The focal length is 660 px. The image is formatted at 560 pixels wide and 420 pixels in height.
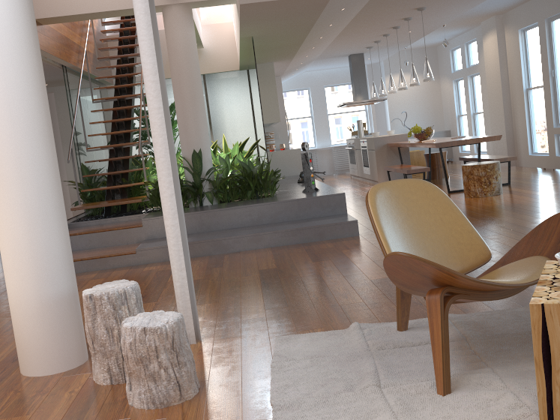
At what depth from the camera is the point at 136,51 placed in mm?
10262

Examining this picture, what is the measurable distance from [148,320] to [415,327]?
1.31 meters

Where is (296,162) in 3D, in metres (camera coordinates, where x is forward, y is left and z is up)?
(11.12, -0.28, 0.80)

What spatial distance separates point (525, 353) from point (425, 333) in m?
0.53

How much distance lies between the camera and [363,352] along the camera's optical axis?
295cm

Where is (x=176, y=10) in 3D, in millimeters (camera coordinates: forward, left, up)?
(7184, 1118, 2153)

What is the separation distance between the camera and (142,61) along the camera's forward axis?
3.31 metres

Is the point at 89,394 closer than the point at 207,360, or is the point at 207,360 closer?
the point at 89,394

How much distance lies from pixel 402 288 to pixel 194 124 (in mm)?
5007

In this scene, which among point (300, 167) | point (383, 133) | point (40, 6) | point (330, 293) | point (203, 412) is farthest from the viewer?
point (383, 133)

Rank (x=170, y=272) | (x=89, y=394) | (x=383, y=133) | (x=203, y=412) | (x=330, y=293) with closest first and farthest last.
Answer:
(x=203, y=412) < (x=89, y=394) < (x=330, y=293) < (x=170, y=272) < (x=383, y=133)

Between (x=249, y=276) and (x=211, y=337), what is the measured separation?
59.8 inches

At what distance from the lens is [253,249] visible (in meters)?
6.25

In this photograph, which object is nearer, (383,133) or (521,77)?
(521,77)

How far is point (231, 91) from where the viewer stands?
457 inches

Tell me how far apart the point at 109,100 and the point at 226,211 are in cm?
337

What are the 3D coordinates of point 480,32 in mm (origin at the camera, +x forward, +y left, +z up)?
(12848, -3889, 3445)

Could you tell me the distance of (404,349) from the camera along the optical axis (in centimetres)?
292

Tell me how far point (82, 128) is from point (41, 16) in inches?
91.3

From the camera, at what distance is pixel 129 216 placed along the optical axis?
7296 mm

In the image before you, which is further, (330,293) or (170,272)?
(170,272)

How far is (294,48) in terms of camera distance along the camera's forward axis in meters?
9.55

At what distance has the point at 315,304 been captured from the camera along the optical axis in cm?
393
